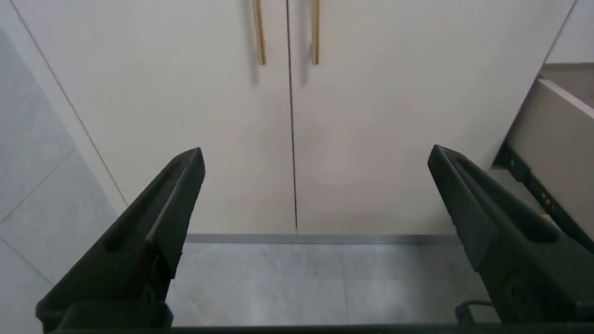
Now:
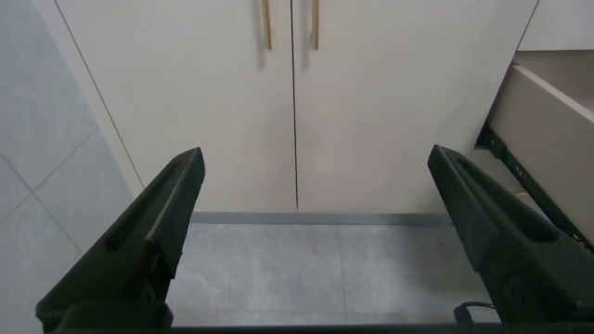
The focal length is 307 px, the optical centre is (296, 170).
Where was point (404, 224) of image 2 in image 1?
[411, 244]
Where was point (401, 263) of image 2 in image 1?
[409, 287]
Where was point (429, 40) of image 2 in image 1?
[444, 52]
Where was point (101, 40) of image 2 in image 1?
[73, 54]
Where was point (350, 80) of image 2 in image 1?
[354, 96]
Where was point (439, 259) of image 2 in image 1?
[450, 283]
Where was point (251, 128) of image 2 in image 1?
[245, 148]
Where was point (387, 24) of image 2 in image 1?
[397, 35]
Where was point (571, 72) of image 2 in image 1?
out of view
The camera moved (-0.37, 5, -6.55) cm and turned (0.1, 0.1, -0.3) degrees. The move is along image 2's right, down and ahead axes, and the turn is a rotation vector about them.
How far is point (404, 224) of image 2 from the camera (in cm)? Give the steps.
Same point in image 1: (411, 244)
Lens distortion: small
Corrected for the turn = (411, 244) rotated by (-0.1, -0.1, 0.3) degrees = (410, 245)
Parallax in y = 245 - 224 = 21 px
Pixels from centre = 245 - 170 = 75 px
Depth = (focal length * move down - pixels from centre * move ahead) / parallax = (307 * 5 - 75 * (-6.55)) / 21 = (1535 - (-491.25)) / 21 = 2026.25 / 21 = 96.5 cm
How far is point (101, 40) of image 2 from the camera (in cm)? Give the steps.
Same point in image 1: (73, 54)
Lens distortion: small
Corrected for the turn = (73, 54) rotated by (-0.1, -0.1, 0.3) degrees = (73, 53)
Parallax in x = 73 - 101 = -28 px
Pixels from centre = 73 - 296 = -223 px
Depth = (focal length * move right - pixels from centre * move ahead) / parallax = (307 * (-0.37) - (-223) * (-6.55)) / (-28) = (-113.59 - 1460.65) / (-28) = -1574.24 / (-28) = 56.2 cm
